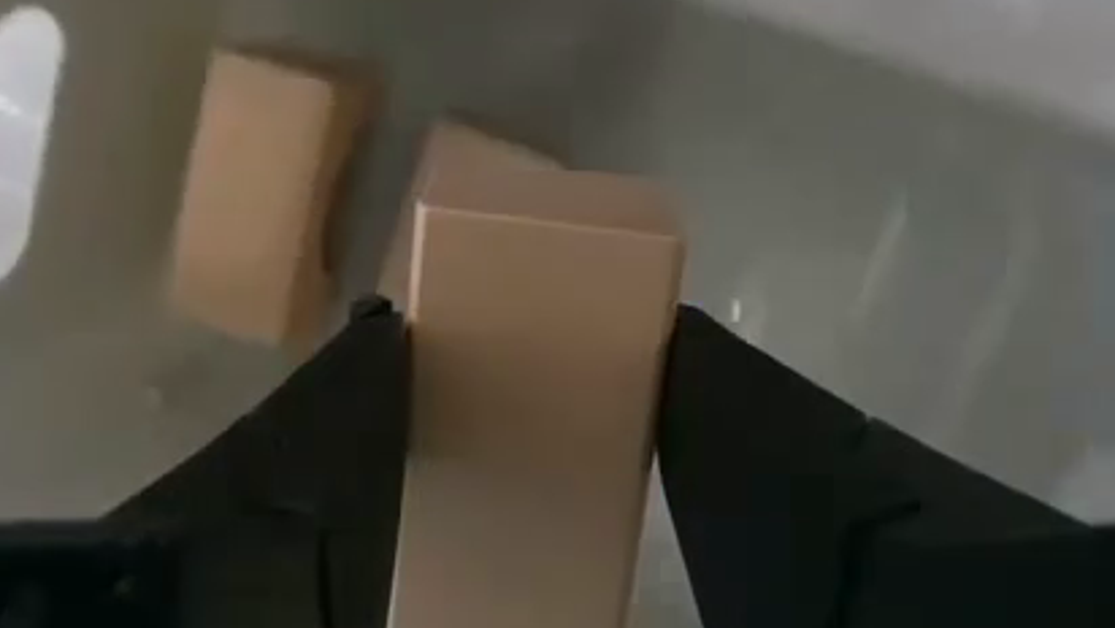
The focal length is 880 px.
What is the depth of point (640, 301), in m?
0.10
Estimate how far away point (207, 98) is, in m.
0.18
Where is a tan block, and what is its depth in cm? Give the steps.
Pixel: (285, 109)
Endpoints: (238, 333), (294, 60)
Span in pixels = √((294 − 238)² + (333 − 60)²) = 279 px
Real span ≈ 6.2 cm
Distance = focal length × real span ÷ span in pixels = 880 × 6.2 ÷ 279 = 19.6 cm
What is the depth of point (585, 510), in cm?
10.1
